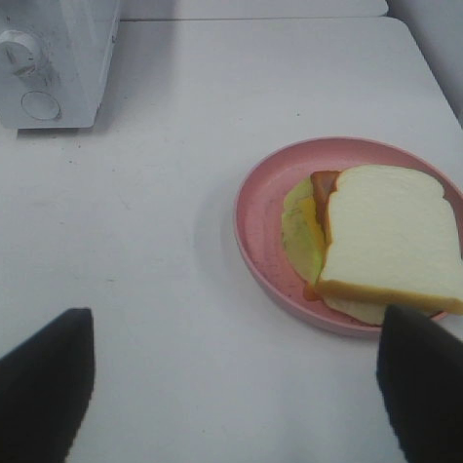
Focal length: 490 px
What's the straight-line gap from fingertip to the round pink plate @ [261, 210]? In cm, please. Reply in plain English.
33.1 cm, roughly.
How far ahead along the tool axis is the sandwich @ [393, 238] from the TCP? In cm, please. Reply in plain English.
Roughly 24.0 cm ahead of the tips.
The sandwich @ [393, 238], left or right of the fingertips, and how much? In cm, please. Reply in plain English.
That's 12.5 cm to the right.
